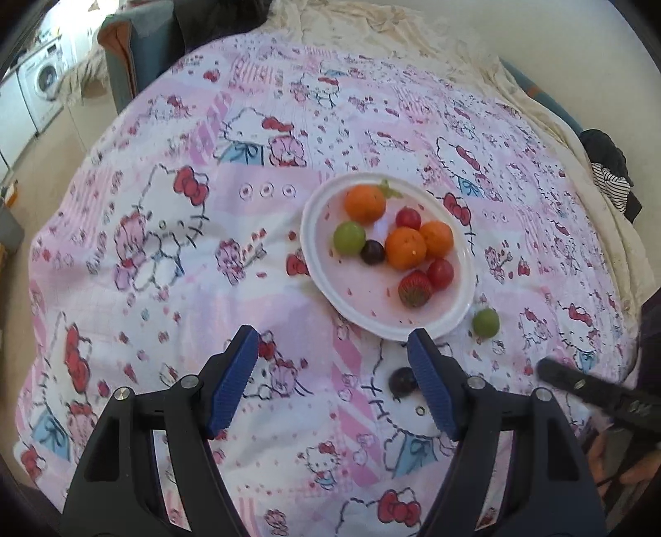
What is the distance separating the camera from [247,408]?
0.515 feet

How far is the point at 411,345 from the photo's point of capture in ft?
0.357

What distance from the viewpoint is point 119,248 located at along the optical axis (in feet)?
0.585

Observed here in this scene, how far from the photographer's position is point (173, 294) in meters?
0.170

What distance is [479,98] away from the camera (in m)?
0.655

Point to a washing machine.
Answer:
(41, 83)

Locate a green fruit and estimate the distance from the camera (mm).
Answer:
(349, 236), 238 mm

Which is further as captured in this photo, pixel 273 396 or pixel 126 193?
pixel 126 193

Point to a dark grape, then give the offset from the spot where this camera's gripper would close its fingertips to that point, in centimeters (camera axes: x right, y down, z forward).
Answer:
(373, 252), offset (4.0, -4.7, 11.6)

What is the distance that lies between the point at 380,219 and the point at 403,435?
0.730 ft

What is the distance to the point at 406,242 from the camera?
236 millimetres

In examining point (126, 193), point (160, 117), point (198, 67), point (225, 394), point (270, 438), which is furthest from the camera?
point (198, 67)

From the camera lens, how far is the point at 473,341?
0.237 m

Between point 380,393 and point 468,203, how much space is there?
27.4 cm

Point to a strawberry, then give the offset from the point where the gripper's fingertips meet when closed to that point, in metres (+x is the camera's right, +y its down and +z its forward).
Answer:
[415,288], offset (0.076, -0.014, 0.092)

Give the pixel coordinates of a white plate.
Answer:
[318,269]

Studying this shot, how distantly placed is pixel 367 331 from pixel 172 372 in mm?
162

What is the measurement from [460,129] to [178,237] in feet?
1.758

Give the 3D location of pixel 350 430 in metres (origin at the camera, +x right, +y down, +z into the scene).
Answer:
(0.014, 0.125, 0.163)

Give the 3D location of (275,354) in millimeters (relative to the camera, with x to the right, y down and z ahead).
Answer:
(-43, 67, 181)

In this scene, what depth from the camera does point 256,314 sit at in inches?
7.35
